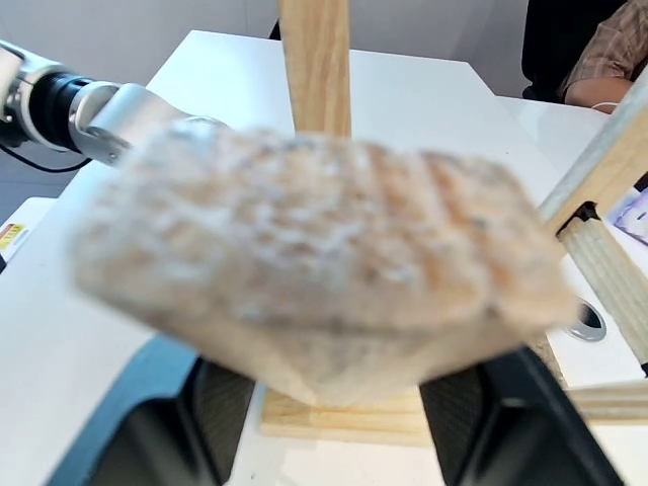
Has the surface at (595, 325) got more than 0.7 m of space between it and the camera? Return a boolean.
false

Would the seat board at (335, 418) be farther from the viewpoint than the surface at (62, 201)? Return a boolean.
false

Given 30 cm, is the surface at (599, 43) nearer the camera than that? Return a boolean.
false

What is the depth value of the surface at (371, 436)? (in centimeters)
22.1 cm

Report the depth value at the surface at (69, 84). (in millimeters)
272 mm

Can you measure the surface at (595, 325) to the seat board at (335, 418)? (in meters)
0.272 m

